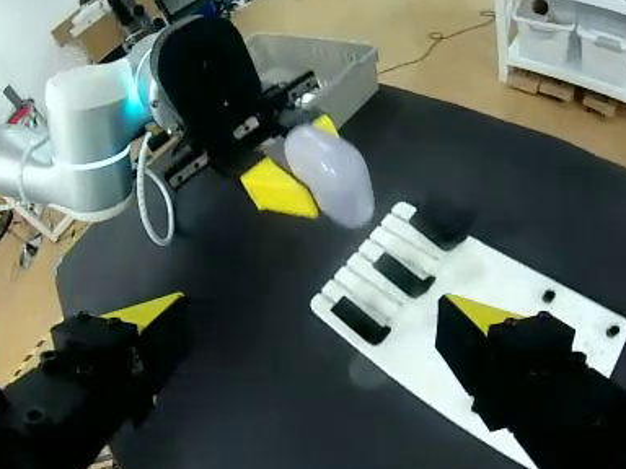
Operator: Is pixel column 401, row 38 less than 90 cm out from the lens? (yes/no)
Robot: no
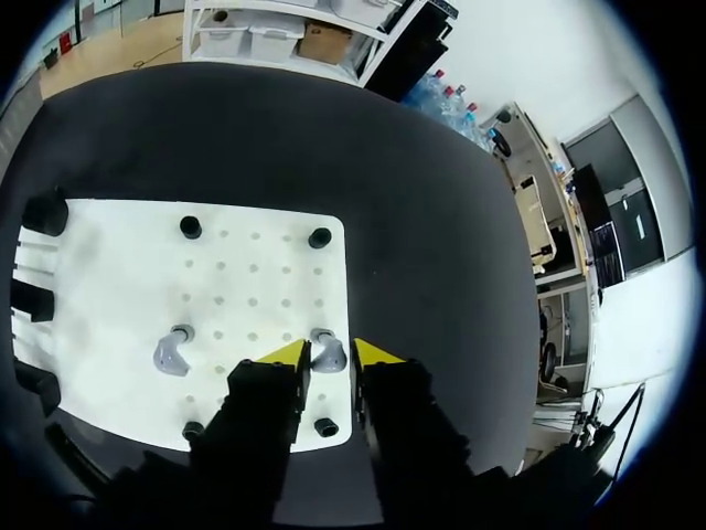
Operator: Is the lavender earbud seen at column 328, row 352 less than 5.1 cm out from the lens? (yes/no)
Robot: no
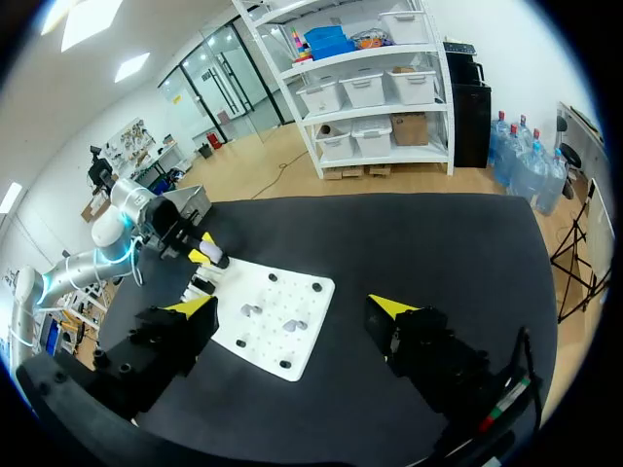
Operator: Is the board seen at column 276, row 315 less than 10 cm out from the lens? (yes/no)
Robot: no
